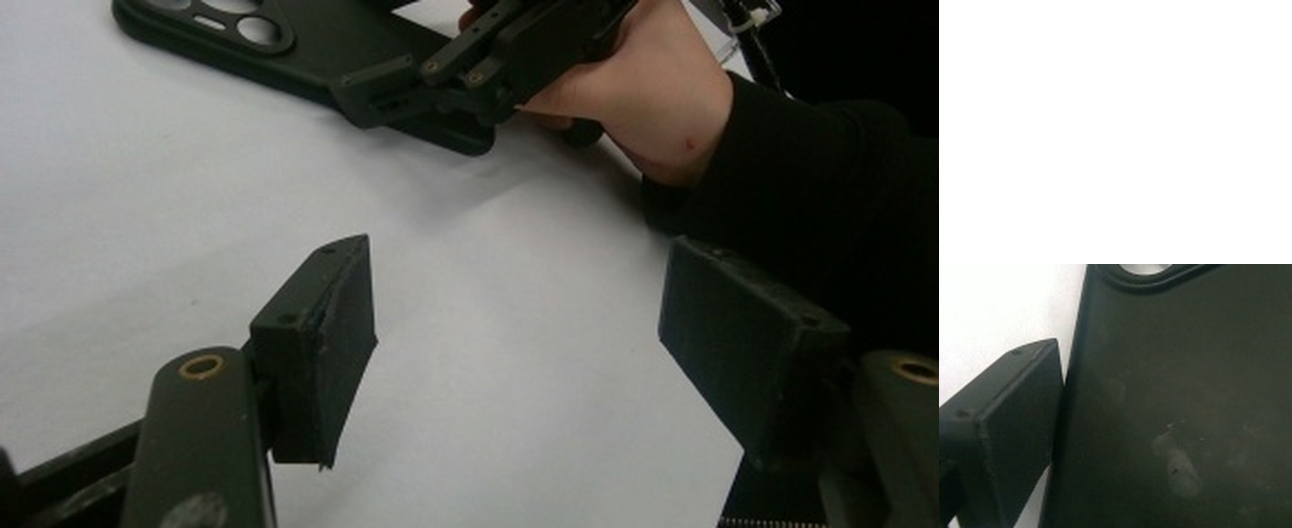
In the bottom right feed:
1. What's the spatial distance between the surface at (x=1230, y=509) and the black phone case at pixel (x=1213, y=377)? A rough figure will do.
They're about 3 centimetres apart.
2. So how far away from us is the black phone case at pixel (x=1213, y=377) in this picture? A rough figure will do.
Depth: 8 centimetres.
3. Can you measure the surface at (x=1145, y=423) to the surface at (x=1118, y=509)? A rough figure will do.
Around 2 centimetres, point to point.
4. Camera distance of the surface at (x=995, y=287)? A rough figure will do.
12 centimetres from the camera.
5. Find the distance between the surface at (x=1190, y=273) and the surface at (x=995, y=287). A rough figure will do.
About 6 centimetres apart.
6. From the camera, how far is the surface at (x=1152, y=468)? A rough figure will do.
It's roughly 8 centimetres from the lens.
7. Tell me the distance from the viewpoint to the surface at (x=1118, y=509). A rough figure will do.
I'd say 8 centimetres.
